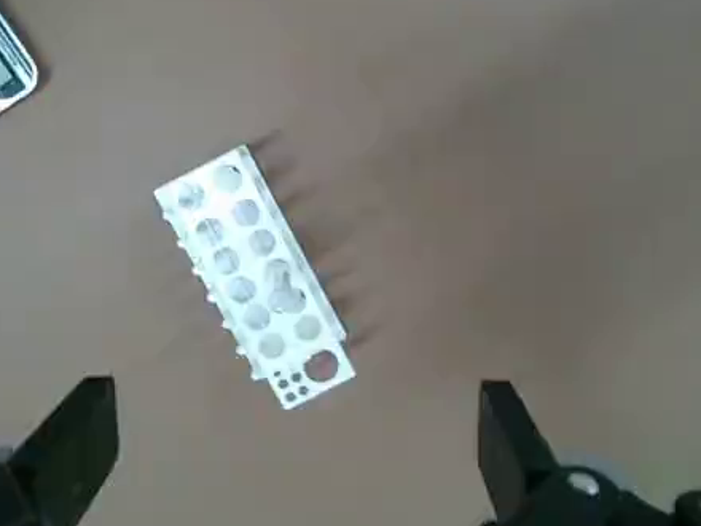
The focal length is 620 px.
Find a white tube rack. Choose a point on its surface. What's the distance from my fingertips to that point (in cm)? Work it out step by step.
Where the fingertips would meet: at (301, 389), depth ≈ 15.6 cm
White tube rack: at (254, 278), depth ≈ 52.1 cm
Ahead = object depth - fingertip depth = 52.1 - 15.6 = 36.5 cm
Right of the fingertips ≈ -5.9 cm
Down from the fingertips ≈ 2.5 cm
Total distance = sqrt(ahead^2 + right^2 + down^2) = sqrt(36.5^2 + (-5.9)^2 + 2.5^2) = 37.1 cm
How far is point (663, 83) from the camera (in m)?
0.625
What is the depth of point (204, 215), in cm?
51.3
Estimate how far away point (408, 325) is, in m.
0.639
